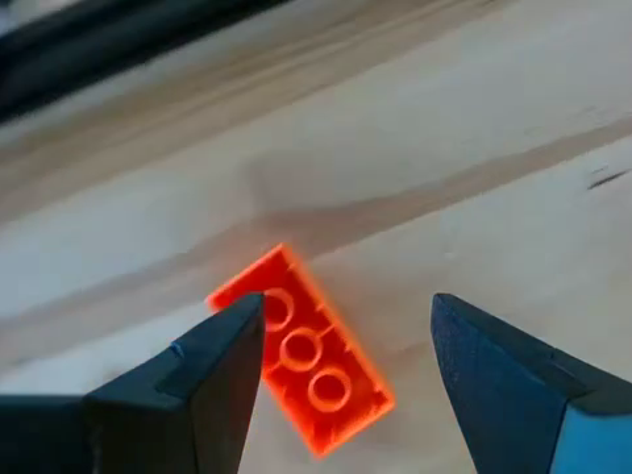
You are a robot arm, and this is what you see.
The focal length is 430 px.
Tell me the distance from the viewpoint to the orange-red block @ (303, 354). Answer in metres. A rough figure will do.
0.14 metres
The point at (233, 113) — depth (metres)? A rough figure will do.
0.16 metres
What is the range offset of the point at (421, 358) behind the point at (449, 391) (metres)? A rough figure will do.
0.06 metres
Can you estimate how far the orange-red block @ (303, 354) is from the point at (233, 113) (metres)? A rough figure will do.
0.09 metres
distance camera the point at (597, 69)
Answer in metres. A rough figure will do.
0.15 metres
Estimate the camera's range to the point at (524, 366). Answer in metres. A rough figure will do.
0.07 metres
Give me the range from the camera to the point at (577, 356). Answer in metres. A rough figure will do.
0.15 metres
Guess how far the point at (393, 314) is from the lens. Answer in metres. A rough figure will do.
0.16 metres
